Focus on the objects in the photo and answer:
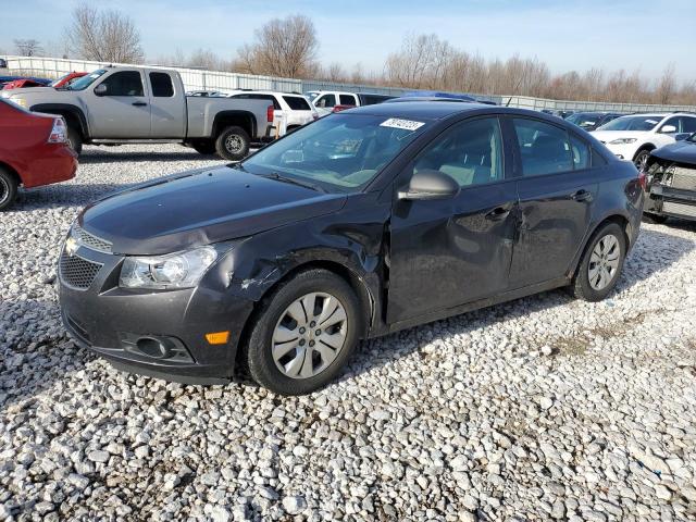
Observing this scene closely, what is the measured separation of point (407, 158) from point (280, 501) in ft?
7.12

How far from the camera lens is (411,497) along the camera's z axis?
269cm

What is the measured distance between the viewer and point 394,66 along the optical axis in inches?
2628

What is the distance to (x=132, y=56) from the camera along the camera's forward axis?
196 ft

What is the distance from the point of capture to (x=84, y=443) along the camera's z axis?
2.92 m

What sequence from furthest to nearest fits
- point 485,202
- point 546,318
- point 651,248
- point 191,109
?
point 191,109, point 651,248, point 546,318, point 485,202

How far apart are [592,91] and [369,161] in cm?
7913

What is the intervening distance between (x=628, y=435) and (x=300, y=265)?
206 cm

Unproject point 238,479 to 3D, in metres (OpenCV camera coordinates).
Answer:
(-0.51, 1.02, 2.74)

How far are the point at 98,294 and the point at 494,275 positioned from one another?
2.62m

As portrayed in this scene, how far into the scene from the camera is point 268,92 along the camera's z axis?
17.5 meters

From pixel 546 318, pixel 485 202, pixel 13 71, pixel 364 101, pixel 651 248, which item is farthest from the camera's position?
pixel 13 71

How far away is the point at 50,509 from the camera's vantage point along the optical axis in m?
2.49

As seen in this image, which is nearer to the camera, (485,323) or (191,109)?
(485,323)

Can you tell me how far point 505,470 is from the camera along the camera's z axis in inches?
115

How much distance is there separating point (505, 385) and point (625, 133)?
39.5 feet

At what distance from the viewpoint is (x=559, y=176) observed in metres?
4.63

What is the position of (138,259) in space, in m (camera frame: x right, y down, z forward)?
(-1.08, -0.01, 3.04)

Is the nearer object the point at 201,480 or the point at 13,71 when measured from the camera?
the point at 201,480

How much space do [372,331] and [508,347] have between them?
3.93 feet

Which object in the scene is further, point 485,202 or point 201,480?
point 485,202

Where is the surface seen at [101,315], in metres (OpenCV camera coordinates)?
(-1.30, 0.29, 3.09)

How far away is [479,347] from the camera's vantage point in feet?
13.9
